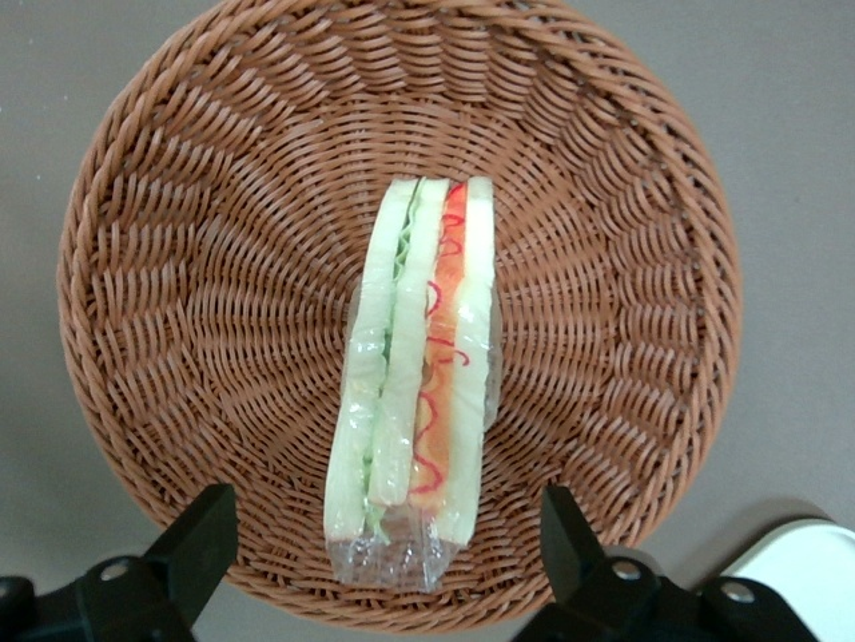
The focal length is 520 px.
Input: Give the horizontal offset in the image from the fingertips to the sandwich at (x=414, y=387). Roughly is fine. Reply in plain English.
Output: Should be 7 mm right.
Input: I need to know whether the basket at (x=187, y=306) is less than 70 mm from the hand's fingertips. (Y/N)
Output: N
Input: Quick one: in the hand's frame, is the sandwich at (x=414, y=387) up or down from the tool line, and how far? Roughly is fine. Reply in plain English.
Output: Approximately 31 mm up.
